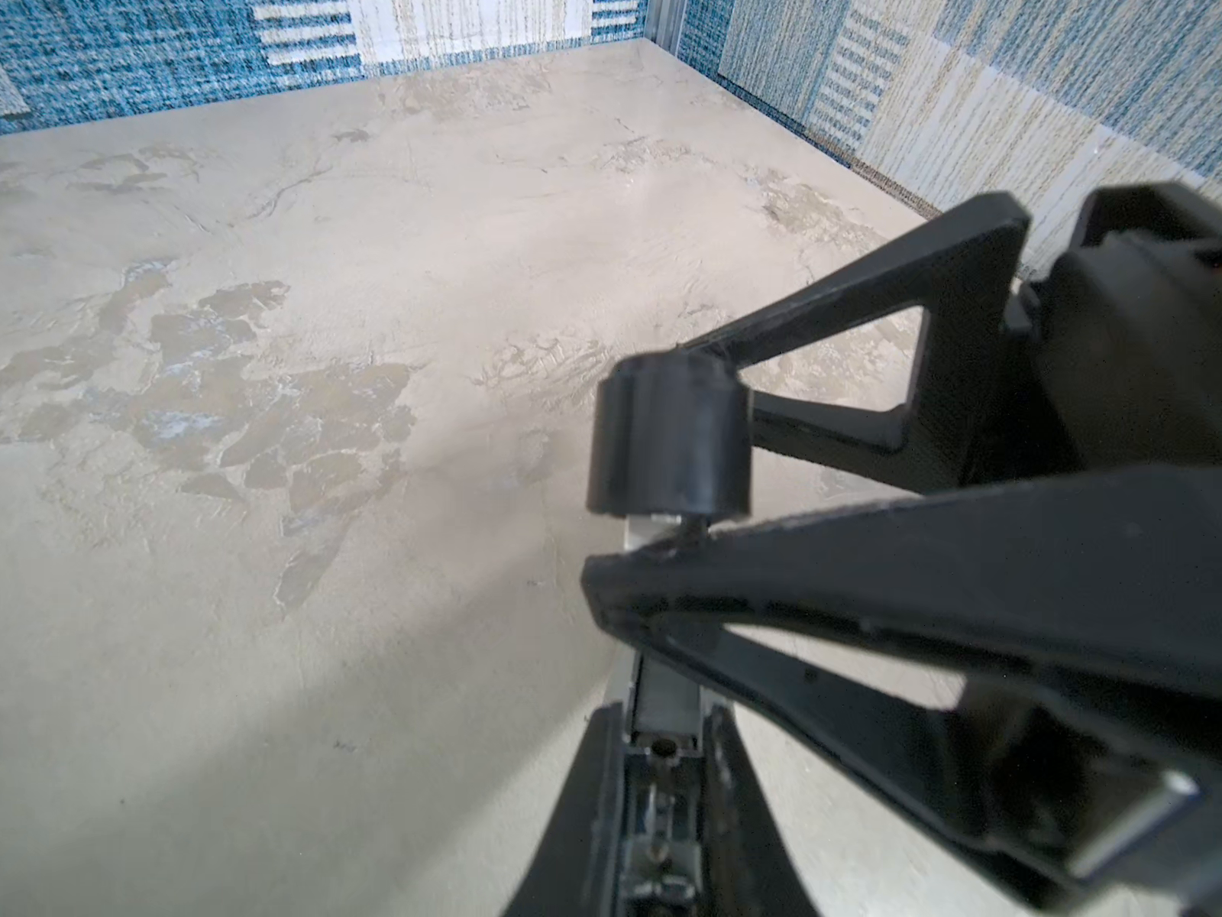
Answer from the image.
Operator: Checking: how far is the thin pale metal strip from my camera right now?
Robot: 8.2 centimetres
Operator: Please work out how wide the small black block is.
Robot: 2.5 centimetres
